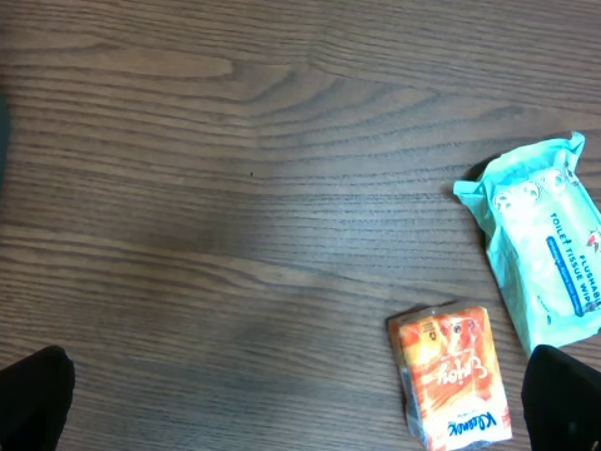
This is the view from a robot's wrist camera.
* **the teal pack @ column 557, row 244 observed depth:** 9.1 inches
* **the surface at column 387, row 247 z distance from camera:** 10.0 inches
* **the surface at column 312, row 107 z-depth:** 10.1 inches
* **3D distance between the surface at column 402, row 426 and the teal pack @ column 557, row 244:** 5.6 inches
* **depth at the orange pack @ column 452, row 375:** 8.8 inches
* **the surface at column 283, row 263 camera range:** 9.9 inches
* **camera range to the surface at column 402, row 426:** 9.9 inches
